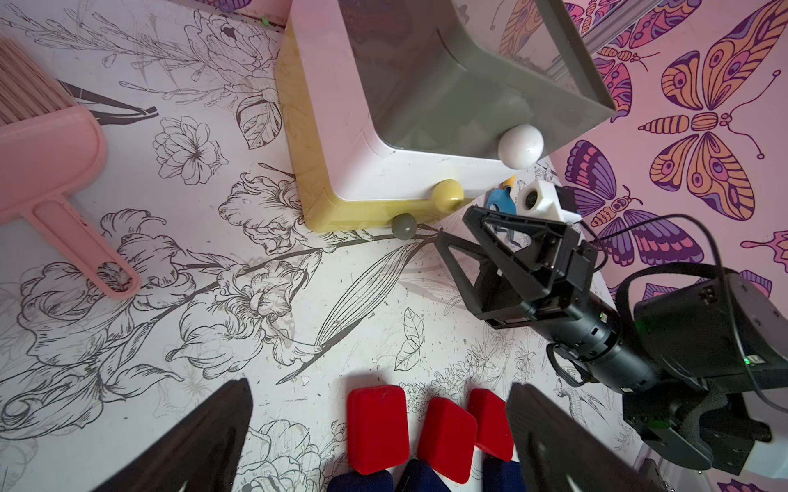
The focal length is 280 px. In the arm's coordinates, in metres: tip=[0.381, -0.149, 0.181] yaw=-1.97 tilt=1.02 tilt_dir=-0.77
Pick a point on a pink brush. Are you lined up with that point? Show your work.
Pink brush: at (53, 144)
Going straight down, the gripper lands at: (275, 387)
Offset right in the picture ≈ -0.181 m
Offset up in the picture ≈ 0.148 m
Picture right, in the arm's axes = (cos(yaw), sin(yaw)) = (cos(-1.97), sin(-1.97)) = (-0.389, -0.921)
Picture up, in the arm's axes = (-sin(yaw), cos(yaw)) = (0.921, -0.389)
Move = offset right · picture right + offset up · picture up = -0.181 · (-0.389, -0.921) + 0.148 · (0.921, -0.389) = (0.207, 0.109) m
New position = tip + move = (0.381, -0.149) + (0.207, 0.109) = (0.588, -0.040) m
Distance to move = √(0.207² + 0.109²) = 0.234 m
Lined up (within 0.02 m)? 0.234 ≥ 0.02, so no
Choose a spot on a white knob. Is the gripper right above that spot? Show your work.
White knob: at (521, 146)
Going straight down, the gripper lands at: (275, 387)
Offset right in the picture ≈ 0.100 m
Offset up in the picture ≈ 0.140 m
Picture right, in the arm's axes = (cos(yaw), sin(yaw)) = (cos(-1.97), sin(-1.97)) = (-0.389, -0.921)
Picture up, in the arm's axes = (-sin(yaw), cos(yaw)) = (0.921, -0.389)
Move = offset right · picture right + offset up · picture up = 0.100 · (-0.389, -0.921) + 0.140 · (0.921, -0.389) = (0.090, -0.147) m
New position = tip + move = (0.381, -0.149) + (0.090, -0.147) = (0.471, -0.296) m
Distance to move = √(0.090² + (-0.147)²) = 0.172 m
Lined up (within 0.02 m)? 0.172 ≥ 0.02, so no
